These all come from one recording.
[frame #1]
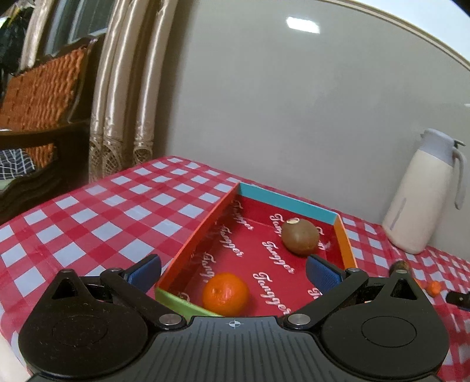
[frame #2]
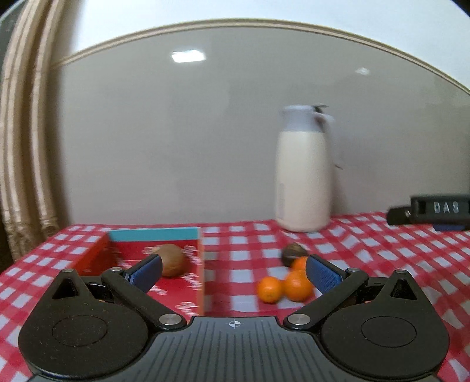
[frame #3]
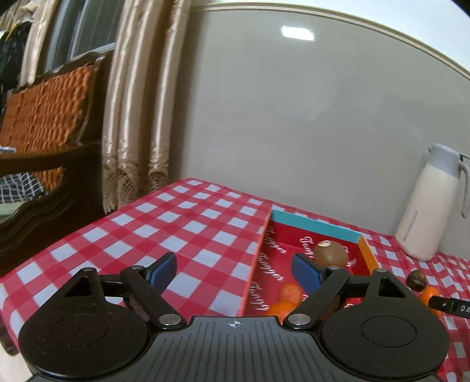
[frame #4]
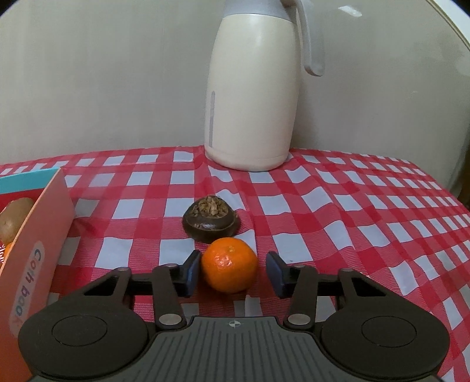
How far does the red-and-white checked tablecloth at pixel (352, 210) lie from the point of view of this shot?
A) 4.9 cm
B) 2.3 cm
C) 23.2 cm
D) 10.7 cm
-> C) 23.2 cm
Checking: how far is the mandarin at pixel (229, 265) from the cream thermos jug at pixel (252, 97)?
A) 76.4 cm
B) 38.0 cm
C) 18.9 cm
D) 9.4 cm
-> C) 18.9 cm
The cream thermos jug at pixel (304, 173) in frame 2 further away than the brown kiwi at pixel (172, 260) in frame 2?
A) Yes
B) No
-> A) Yes
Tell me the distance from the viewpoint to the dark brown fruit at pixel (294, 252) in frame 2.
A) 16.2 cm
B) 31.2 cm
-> B) 31.2 cm
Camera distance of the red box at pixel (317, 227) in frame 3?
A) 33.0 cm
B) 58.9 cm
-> A) 33.0 cm
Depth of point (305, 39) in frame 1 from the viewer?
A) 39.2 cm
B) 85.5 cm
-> A) 39.2 cm
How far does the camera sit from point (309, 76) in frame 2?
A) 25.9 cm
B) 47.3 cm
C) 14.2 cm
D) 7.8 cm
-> B) 47.3 cm
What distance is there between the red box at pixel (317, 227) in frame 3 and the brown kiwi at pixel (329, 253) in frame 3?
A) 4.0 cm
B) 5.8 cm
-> B) 5.8 cm
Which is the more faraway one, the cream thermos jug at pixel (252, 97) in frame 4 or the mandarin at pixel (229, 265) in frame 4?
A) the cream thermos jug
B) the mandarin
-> A) the cream thermos jug
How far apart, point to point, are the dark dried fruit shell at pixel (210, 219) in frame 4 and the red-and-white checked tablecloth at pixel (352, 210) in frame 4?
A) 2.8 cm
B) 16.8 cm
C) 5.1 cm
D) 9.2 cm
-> B) 16.8 cm
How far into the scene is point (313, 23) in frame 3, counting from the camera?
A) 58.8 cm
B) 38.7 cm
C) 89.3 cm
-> B) 38.7 cm
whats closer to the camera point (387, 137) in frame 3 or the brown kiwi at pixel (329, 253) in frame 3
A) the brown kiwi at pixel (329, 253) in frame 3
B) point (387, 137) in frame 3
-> A) the brown kiwi at pixel (329, 253) in frame 3
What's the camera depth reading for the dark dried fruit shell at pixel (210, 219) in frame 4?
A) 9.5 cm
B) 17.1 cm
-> B) 17.1 cm
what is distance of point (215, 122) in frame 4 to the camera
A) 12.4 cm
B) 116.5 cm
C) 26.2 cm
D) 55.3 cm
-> C) 26.2 cm
